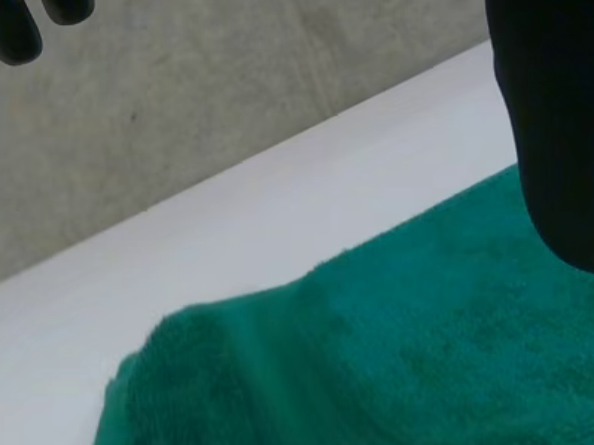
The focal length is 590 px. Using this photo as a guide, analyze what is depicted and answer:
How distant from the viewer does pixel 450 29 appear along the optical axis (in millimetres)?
724

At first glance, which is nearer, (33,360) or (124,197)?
(33,360)

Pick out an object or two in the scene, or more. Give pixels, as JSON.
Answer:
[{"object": "towel", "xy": [392, 411]}]

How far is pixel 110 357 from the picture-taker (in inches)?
13.61

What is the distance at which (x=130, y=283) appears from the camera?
1.486 feet

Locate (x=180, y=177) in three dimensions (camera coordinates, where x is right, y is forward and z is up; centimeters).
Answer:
(-13.4, 66.3, 5.1)

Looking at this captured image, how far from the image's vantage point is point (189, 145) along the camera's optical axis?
658 mm

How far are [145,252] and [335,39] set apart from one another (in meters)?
0.346

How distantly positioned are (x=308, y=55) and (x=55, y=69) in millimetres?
284

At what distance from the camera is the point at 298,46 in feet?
2.200

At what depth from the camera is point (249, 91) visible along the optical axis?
0.665 meters

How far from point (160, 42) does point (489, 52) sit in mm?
368

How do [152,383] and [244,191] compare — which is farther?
[244,191]

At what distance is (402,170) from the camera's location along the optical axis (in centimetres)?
43.5

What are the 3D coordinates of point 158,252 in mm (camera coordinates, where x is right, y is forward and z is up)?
(-119, 495, -25)

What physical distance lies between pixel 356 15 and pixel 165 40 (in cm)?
22.6

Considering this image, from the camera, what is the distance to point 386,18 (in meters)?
0.695

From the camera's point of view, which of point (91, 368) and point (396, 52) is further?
point (396, 52)
